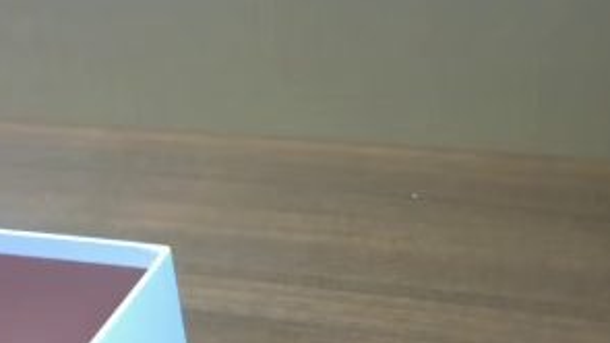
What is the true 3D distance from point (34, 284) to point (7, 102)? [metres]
It comes to 0.431 metres.
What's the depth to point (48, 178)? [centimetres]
60.1 centimetres from the camera.
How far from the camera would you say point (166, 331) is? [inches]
Around 12.7 inches.
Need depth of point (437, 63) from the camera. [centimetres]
About 58.8 centimetres.
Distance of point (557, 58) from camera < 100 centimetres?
Yes
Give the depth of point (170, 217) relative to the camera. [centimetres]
Approximately 53.2 centimetres.
